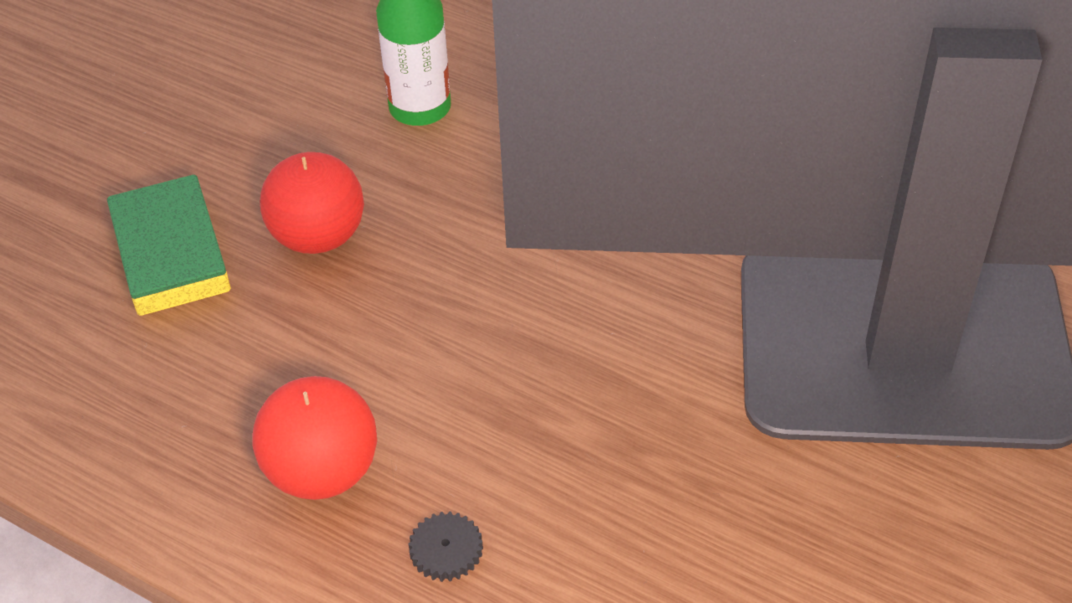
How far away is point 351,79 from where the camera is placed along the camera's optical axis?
1.251 metres

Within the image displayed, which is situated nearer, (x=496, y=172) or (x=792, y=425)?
(x=792, y=425)

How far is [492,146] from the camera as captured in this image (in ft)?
3.921

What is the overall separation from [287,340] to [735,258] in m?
0.325

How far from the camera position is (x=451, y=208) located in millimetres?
1153

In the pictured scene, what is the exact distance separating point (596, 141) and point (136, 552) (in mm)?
384

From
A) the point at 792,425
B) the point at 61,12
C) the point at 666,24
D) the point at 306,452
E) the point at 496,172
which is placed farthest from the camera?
the point at 61,12

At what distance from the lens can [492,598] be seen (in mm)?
934

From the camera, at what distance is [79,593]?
5.998ft

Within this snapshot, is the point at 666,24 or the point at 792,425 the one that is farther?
the point at 792,425

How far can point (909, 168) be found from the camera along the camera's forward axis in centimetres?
89.9

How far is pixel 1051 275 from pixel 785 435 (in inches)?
9.44

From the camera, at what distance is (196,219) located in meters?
1.116

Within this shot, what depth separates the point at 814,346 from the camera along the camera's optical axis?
41.11 inches

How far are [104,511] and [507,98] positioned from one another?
1.217 feet

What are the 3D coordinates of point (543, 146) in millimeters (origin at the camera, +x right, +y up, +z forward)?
(5, 94, 931)

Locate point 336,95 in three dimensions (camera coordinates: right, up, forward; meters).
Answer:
(-0.161, 0.166, 1.239)
